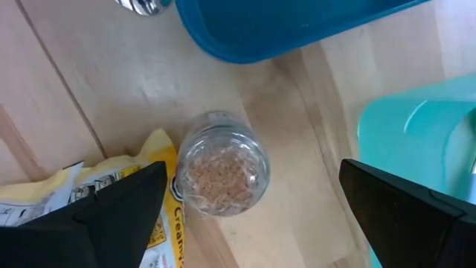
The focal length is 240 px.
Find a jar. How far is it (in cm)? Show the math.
Pixel: (224, 162)
Opposite edges: (178, 158), (269, 170)
Size in the image = √((269 − 178)² + (170 − 158)²) = 92 px
Physical size ≈ 3.6 cm
Depth = focal length × physical size / size in the image = 240 × 3.6 / 92 = 9.4 cm
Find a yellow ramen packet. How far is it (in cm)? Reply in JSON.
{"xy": [32, 199], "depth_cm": 11.9}
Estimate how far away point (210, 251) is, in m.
0.165
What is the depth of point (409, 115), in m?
0.111
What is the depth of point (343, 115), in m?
0.156
